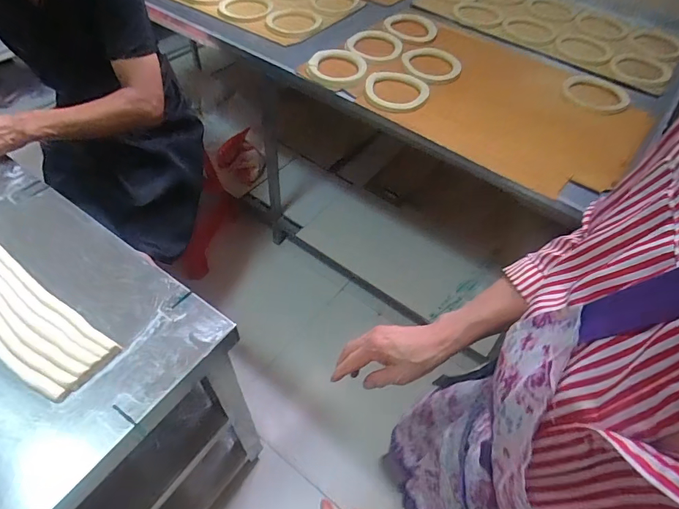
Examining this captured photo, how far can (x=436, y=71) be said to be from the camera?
3.801ft

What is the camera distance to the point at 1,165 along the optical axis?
84.3cm

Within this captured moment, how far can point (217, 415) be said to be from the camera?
2.919 feet

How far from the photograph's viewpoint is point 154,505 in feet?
2.648

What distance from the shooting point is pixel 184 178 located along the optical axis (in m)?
1.224

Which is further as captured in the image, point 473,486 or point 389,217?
point 389,217

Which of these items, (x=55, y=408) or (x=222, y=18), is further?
(x=222, y=18)

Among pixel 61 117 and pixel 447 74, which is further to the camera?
pixel 447 74

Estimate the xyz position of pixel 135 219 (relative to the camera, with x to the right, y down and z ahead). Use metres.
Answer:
(-0.548, -0.095, 1.114)

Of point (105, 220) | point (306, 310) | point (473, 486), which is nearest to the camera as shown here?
point (473, 486)

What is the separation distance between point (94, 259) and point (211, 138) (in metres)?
1.447

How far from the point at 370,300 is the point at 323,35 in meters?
0.958

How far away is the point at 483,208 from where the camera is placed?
1651mm

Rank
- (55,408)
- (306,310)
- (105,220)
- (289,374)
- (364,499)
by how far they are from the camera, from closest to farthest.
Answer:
(55,408) < (105,220) < (364,499) < (289,374) < (306,310)

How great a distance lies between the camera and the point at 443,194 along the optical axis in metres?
1.664

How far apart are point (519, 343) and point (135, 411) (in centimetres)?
50.1

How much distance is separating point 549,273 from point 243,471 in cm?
111.8

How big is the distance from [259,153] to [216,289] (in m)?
0.615

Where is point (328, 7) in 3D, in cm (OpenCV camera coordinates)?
(-3.6, -82.9, 139.2)

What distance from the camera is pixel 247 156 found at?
1788mm

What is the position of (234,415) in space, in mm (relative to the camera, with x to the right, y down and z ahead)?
(-231, 353, 911)

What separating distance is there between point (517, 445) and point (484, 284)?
1343mm

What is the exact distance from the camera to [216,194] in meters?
1.726
